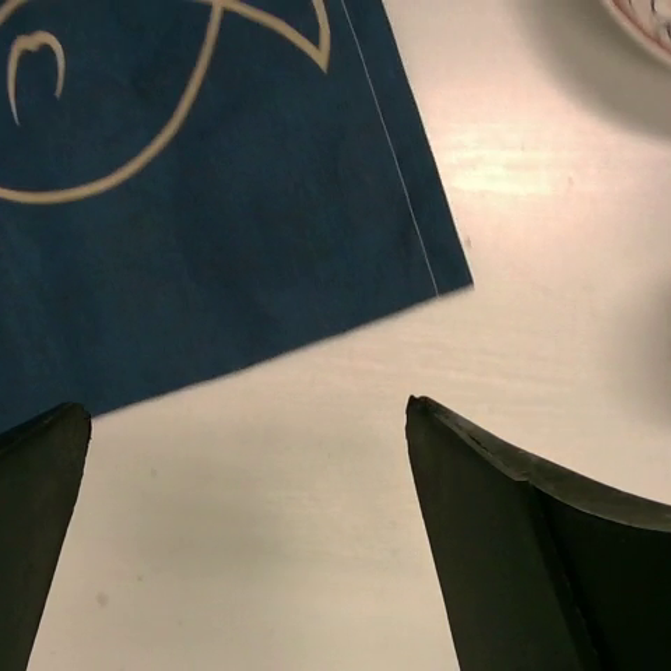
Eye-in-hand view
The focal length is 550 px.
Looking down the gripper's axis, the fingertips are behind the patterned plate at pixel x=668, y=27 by 182 millimetres.
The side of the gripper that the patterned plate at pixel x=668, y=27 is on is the right.
